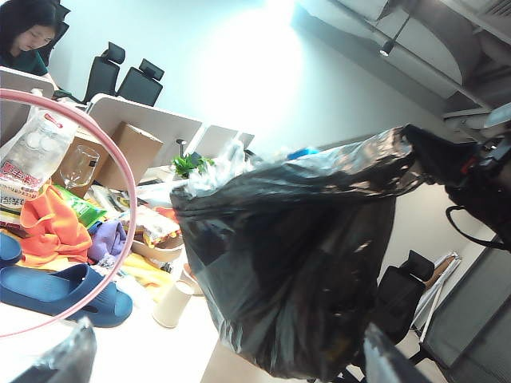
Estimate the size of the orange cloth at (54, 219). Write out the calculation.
Real size ≈ 16.7 cm
Edges: (53, 187), (56, 257)
Size in the image = √((56 - 53)² + (257 - 187)²) = 70 px
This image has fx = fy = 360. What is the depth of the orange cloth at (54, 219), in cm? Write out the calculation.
Depth = focal length × real size / size in the image = 360 × 16.7 / 70 = 85.9 cm
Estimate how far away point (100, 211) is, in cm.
96.2
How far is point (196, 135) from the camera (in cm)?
236.1
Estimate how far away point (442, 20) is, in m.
3.487
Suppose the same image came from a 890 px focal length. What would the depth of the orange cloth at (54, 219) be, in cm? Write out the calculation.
Depth = focal length × real size / size in the image = 890 × 16.7 / 70 = 212.3 cm
